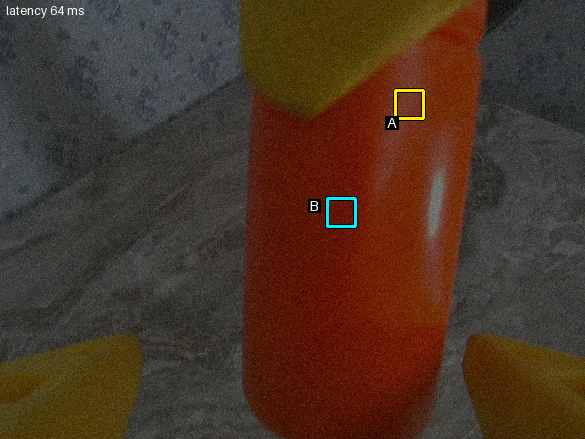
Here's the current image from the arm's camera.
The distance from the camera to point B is 0.069 m.
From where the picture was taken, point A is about 0.062 m away.
